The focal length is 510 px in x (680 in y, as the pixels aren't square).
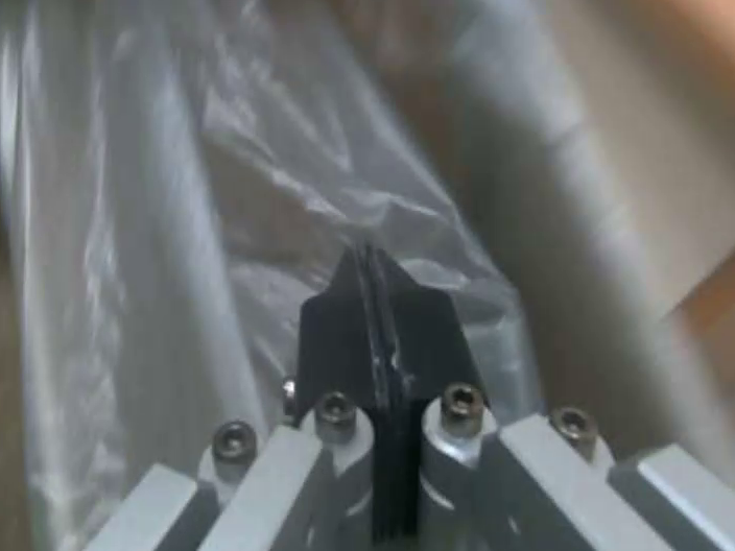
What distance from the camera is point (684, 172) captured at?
27.1 centimetres

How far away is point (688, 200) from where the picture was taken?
0.270m

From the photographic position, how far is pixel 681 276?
0.898 ft

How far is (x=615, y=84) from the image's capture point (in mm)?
289
